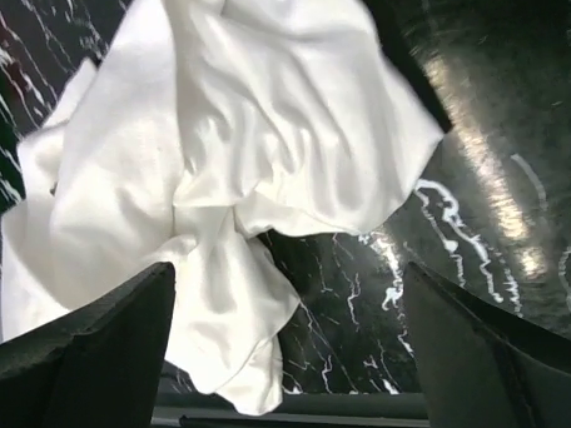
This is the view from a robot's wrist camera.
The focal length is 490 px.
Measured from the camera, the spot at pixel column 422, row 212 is 265 millimetres away.
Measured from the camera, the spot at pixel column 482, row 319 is 99 millimetres away.
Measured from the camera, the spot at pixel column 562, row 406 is 63 millimetres away.
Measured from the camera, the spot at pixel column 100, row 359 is 95 millimetres away.
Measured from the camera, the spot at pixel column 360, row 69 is 234 millimetres away.
